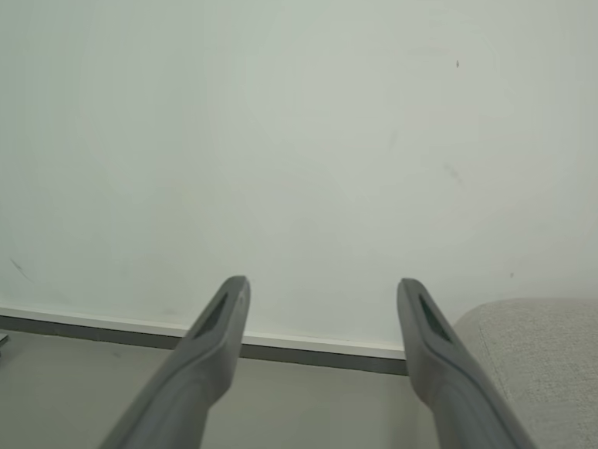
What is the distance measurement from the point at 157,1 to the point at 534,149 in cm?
62.2

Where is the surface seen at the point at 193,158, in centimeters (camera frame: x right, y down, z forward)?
(-18.5, -11.4, 69.1)

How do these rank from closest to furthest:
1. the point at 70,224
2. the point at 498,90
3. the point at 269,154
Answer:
the point at 498,90 → the point at 269,154 → the point at 70,224

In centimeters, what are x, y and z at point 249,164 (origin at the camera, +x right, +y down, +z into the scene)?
(-8.5, -10.2, 67.4)

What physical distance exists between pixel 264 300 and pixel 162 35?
48.7cm

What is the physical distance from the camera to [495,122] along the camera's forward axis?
0.569m

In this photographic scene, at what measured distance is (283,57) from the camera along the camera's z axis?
1.991ft

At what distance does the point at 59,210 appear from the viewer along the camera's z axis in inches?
31.01

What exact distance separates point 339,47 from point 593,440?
565 millimetres

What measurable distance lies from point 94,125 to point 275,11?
1.231 ft

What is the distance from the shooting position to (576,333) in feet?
1.107

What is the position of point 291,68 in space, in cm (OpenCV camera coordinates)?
(-1.1, -23.9, 60.9)

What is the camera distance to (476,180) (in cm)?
60.2

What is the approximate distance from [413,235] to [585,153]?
0.289 metres

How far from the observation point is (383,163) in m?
0.626

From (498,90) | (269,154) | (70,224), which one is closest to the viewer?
(498,90)

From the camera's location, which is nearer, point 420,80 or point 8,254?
point 420,80

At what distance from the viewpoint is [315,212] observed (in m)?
0.679

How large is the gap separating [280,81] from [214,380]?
595 mm

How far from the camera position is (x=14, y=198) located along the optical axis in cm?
80.0

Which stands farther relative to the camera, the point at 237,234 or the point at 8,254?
the point at 8,254

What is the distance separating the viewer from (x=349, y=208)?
0.663 m
